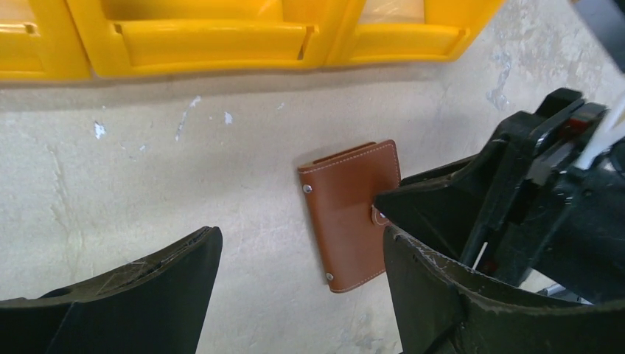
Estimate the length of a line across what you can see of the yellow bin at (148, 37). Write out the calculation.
Actual size ≈ 11.8 cm
Opposite edges: (82, 38), (334, 38)
Size in the image = 334 - 82 = 252 px
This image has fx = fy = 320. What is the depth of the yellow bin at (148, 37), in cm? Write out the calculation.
Depth = focal length · actual size / size in the image = 320 · 11.8 / 252 = 15.0 cm
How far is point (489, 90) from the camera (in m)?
0.313
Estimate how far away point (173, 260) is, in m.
0.098
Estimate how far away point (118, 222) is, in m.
0.184
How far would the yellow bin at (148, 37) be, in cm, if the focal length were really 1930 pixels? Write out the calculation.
Depth = focal length · actual size / size in the image = 1930 · 11.8 / 252 = 90.4 cm
